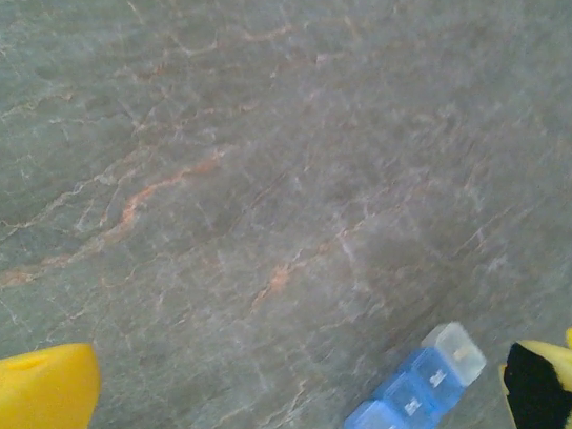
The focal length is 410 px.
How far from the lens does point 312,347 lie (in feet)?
0.96

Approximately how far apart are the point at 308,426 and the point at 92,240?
0.19 metres

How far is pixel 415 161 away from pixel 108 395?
11.87 inches

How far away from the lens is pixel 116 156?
29.3 centimetres

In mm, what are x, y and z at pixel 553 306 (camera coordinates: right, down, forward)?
(245, 84, 371)

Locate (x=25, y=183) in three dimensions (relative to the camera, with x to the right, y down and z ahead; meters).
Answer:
(-0.168, -0.020, 0.269)

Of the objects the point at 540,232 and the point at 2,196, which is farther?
the point at 540,232

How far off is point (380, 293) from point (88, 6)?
0.32m

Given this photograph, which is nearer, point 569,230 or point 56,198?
point 56,198

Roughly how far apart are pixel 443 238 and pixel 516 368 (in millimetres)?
280

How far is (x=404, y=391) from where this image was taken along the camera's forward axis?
27.7 centimetres

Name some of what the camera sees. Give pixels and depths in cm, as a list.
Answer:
- worktop (279, 115): 34.6 cm

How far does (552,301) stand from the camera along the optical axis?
372mm

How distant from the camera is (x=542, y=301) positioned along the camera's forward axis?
368 mm

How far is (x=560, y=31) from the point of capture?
1.711 ft

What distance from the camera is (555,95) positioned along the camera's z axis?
474 mm

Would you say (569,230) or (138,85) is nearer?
(138,85)

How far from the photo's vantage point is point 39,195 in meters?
0.27
